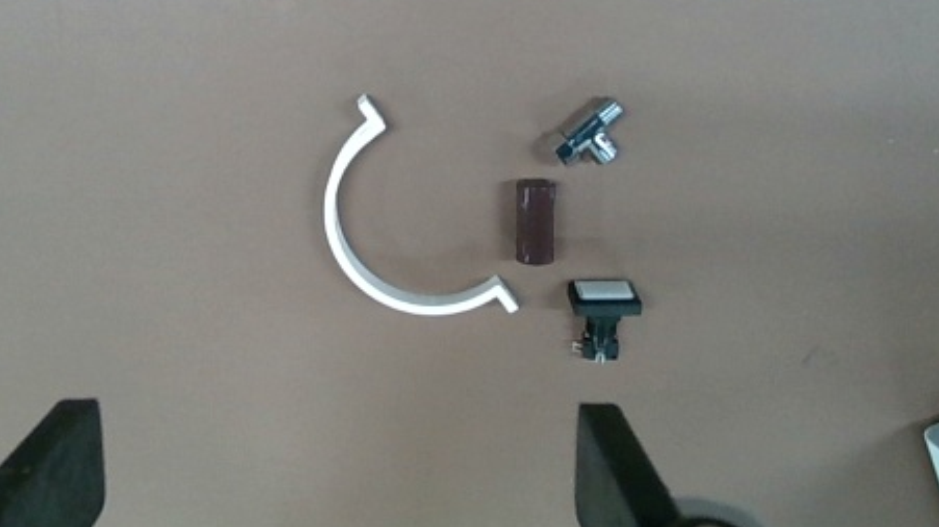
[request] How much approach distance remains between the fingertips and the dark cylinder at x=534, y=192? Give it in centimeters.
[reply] 43.3 cm from the fingertips.
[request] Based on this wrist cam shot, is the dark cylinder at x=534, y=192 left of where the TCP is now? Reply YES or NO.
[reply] NO.
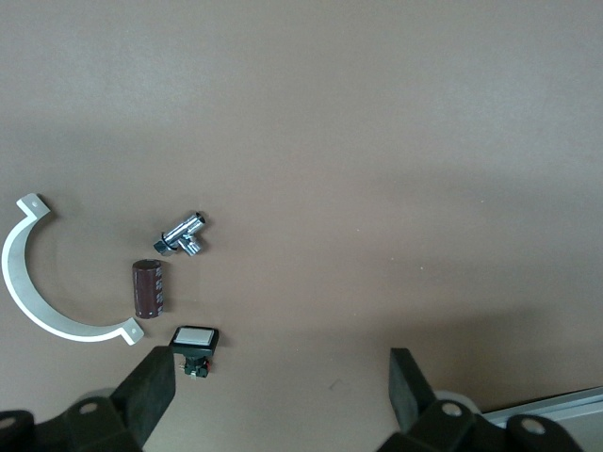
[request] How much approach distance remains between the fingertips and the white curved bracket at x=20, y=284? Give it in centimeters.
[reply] 24.7 cm from the fingertips.
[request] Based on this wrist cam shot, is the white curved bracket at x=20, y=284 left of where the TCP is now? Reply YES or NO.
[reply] YES.
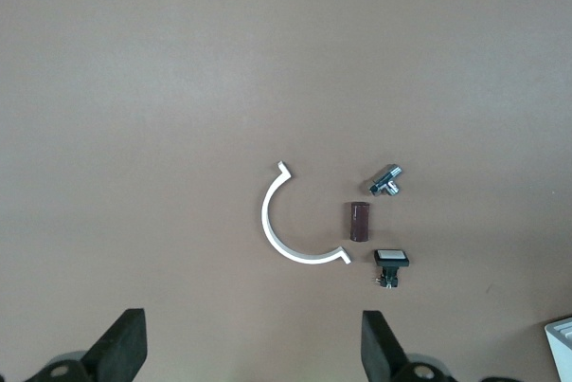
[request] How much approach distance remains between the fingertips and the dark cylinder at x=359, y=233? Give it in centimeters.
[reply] 42.3 cm from the fingertips.
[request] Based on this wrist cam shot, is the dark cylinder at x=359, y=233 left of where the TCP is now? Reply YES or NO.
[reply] NO.
